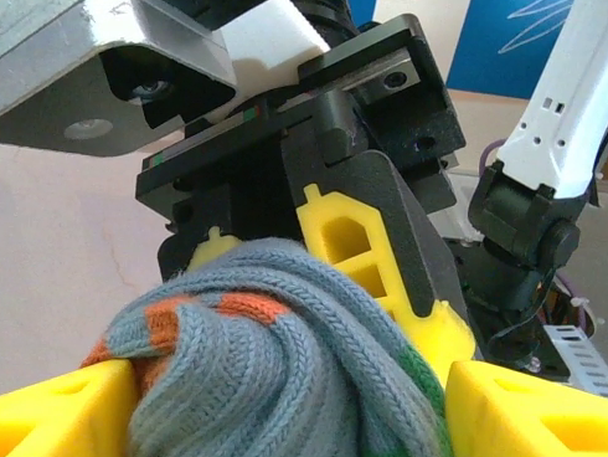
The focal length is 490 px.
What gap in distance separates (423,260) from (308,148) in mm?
39

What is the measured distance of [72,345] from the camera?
38.2cm

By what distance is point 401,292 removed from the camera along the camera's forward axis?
10.4cm

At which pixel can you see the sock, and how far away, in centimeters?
(282, 381), 7.9 centimeters

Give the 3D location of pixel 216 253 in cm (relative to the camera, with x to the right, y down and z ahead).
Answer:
(-2.3, 0.7, 12.9)

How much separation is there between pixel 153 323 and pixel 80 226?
1.559ft

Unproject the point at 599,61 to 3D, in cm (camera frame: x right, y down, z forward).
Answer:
(20.5, -11.6, 34.0)

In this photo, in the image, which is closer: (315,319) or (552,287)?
(315,319)

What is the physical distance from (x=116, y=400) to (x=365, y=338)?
4.4cm

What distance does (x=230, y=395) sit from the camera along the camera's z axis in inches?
2.95

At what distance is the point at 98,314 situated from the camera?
0.413 m

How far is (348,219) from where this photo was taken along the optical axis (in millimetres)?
111

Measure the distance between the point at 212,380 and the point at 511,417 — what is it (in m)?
0.043

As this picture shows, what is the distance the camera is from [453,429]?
0.092 m

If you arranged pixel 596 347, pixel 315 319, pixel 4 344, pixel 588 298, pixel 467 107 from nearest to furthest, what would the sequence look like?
1. pixel 315 319
2. pixel 4 344
3. pixel 596 347
4. pixel 588 298
5. pixel 467 107

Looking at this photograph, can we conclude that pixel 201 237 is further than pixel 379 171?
Yes

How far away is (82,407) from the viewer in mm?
73

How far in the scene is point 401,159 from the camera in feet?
0.482
